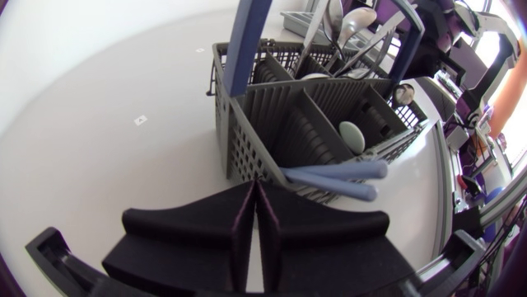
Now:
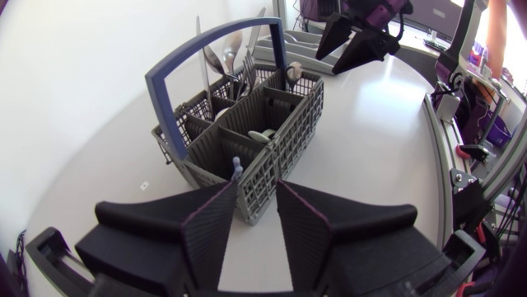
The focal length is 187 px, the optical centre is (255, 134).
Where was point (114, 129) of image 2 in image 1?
[115, 54]
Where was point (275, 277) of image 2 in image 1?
hidden
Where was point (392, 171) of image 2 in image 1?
[407, 175]
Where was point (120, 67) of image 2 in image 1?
out of view
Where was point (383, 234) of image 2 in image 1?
on the gripper
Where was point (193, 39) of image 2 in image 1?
out of view
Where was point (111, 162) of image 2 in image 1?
[103, 87]
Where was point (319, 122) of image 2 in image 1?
hidden
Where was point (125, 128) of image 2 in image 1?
[128, 55]
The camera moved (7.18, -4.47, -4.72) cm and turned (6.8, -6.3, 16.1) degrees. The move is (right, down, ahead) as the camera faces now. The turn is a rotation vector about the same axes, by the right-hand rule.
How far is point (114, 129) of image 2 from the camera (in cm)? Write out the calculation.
Same point in image 1: (115, 54)
Lens distortion: too large to triangulate
Depth by eye: about 46.0 cm
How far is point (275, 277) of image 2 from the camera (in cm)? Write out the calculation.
Same point in image 1: hidden, so can't triangulate
Depth by eye: about 17.7 cm
